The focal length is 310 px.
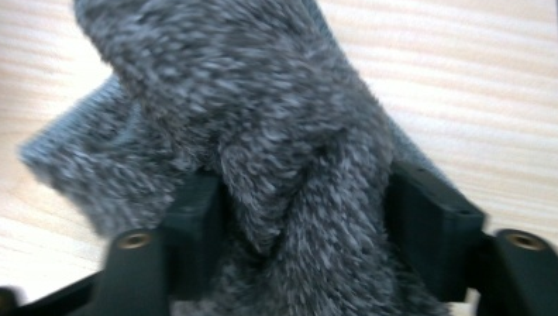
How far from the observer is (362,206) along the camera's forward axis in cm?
8.0

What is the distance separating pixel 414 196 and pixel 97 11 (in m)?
0.092

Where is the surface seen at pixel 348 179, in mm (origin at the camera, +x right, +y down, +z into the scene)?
(18, 6, 79)

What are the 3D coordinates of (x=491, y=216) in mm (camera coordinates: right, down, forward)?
(92, 25, 131)

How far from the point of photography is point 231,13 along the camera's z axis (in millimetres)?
76

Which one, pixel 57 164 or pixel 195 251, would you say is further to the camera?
pixel 57 164

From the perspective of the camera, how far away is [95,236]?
4.97 inches

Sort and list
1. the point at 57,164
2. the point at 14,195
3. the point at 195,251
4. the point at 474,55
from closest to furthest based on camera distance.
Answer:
the point at 195,251, the point at 57,164, the point at 14,195, the point at 474,55

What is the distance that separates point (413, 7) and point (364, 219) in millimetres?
137

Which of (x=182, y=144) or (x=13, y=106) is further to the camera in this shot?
(x=13, y=106)

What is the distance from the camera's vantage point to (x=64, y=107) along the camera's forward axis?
143mm

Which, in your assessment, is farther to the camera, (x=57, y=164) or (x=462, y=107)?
(x=462, y=107)

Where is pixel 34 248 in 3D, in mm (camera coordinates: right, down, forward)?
(-100, 37, 124)

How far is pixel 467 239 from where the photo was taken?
6.6cm

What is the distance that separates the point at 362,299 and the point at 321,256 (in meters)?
0.016

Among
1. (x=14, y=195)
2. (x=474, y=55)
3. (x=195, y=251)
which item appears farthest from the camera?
(x=474, y=55)

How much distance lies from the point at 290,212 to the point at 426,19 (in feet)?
0.457

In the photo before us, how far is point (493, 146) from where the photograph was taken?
0.140 m

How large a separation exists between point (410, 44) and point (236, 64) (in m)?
0.118

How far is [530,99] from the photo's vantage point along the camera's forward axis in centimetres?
14.8

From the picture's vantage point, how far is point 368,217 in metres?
0.080

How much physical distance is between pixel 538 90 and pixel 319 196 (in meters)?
0.143

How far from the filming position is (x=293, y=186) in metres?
0.081
